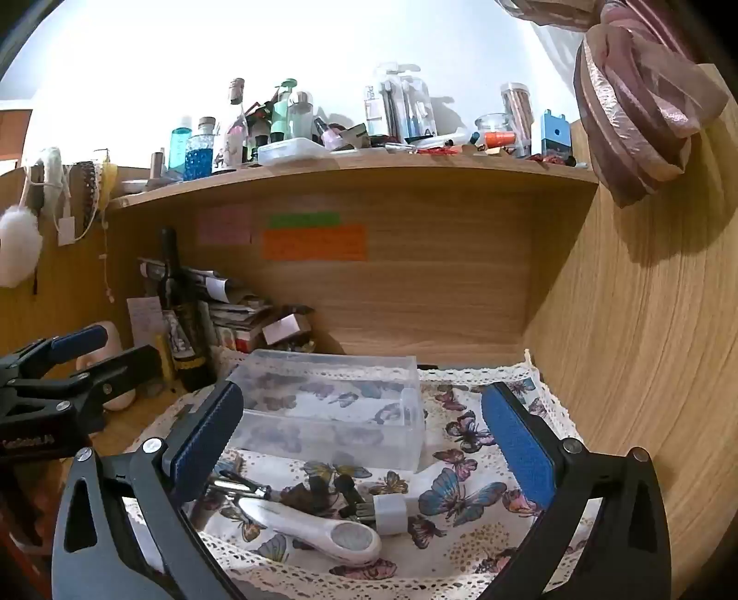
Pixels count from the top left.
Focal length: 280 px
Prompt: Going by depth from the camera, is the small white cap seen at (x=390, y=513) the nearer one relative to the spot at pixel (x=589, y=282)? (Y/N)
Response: Y

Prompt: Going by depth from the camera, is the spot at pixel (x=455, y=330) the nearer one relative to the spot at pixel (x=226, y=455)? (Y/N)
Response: N

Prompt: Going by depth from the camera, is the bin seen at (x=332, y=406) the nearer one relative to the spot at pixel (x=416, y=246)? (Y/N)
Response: Y

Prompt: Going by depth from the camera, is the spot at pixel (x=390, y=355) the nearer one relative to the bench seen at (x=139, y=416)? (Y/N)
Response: N

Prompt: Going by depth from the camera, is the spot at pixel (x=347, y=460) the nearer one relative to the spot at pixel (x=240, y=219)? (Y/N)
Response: Y

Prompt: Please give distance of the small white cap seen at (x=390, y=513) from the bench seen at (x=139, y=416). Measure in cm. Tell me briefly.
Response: I get 42.4 cm.

